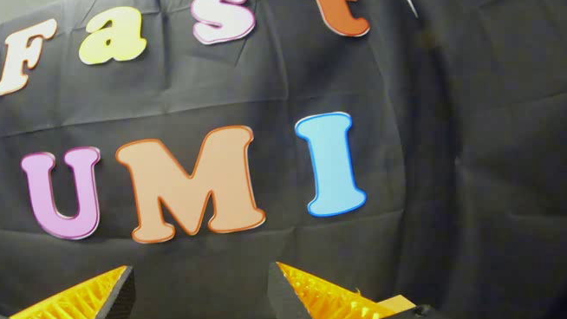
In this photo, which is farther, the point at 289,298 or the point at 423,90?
the point at 423,90

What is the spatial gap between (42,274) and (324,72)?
110.6 centimetres

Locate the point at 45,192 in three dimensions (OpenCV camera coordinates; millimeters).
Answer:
(-655, 108, 592)

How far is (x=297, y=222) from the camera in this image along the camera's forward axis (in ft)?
2.459

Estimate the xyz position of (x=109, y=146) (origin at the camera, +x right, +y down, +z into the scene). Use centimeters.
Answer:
(-44.5, -4.1, 64.3)

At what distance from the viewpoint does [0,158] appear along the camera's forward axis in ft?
1.805

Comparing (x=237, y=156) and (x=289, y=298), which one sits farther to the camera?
(x=237, y=156)

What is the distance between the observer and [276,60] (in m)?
0.755

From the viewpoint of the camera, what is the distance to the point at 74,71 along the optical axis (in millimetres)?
624

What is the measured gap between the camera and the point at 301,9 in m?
0.780

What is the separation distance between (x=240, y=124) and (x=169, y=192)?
0.886 ft

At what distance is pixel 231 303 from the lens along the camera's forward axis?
0.698m

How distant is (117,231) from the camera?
641mm

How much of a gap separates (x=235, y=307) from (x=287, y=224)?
0.305 meters

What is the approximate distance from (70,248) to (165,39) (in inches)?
29.31

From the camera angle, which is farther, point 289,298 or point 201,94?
point 201,94

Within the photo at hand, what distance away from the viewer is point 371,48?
32.66 inches

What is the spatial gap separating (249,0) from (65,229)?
952 mm

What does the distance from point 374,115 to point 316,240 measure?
43.0 centimetres

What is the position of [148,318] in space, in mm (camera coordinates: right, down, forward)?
(-351, 535, 644)

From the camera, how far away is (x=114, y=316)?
8.0 cm
